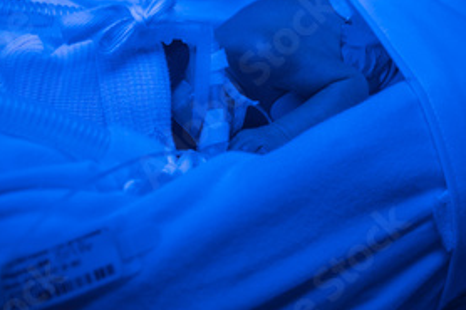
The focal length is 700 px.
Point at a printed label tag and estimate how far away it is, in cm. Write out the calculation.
Location: (62, 270)
Endpoints: (4, 289), (118, 253)
Span in the image = √((118 - 4)² + (289 - 253)²) = 120 px
True span ≈ 6.5 cm
Depth = focal length × true span / span in the image = 700 × 6.5 / 120 = 37.9 cm
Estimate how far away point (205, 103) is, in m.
0.516
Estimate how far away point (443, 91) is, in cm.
47.2
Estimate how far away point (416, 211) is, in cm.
45.3
